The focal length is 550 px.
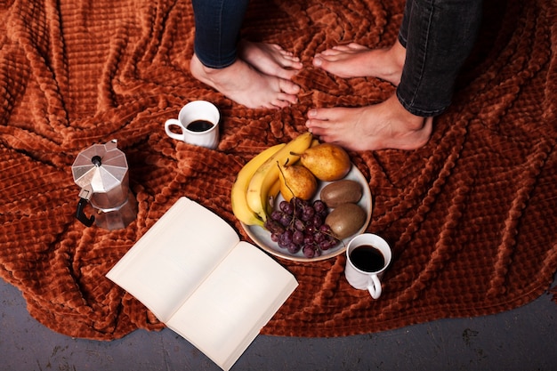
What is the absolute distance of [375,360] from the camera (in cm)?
113

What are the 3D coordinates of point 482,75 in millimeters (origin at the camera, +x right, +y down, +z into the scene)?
(547, -296, 1465)

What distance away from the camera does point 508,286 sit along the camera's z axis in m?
1.20

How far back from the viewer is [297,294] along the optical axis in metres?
1.17

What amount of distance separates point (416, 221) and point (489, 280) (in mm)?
201

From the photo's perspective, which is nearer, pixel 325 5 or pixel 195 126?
pixel 195 126

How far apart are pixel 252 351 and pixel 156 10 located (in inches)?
38.3

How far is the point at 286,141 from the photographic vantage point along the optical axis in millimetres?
1366

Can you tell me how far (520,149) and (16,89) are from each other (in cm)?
128

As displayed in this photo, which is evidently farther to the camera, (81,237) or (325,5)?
(325,5)

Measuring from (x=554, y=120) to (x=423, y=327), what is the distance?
0.65 metres

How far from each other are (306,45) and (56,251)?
2.78ft

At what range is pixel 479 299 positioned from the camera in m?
1.18

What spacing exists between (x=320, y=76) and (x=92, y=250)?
0.72m

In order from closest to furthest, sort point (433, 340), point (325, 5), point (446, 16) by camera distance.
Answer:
point (446, 16) < point (433, 340) < point (325, 5)

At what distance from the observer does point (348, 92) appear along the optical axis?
1.44 meters

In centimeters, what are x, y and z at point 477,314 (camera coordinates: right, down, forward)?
(42, 28, 117)

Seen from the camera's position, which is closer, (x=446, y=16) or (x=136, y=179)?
(x=446, y=16)

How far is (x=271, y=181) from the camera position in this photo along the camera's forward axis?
1202mm

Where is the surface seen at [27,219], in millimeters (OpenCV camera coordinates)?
(-566, 76, 1229)

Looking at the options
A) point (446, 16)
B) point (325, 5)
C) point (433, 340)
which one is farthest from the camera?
point (325, 5)

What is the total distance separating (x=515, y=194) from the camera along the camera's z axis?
1.29 meters

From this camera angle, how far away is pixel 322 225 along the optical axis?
1149 millimetres
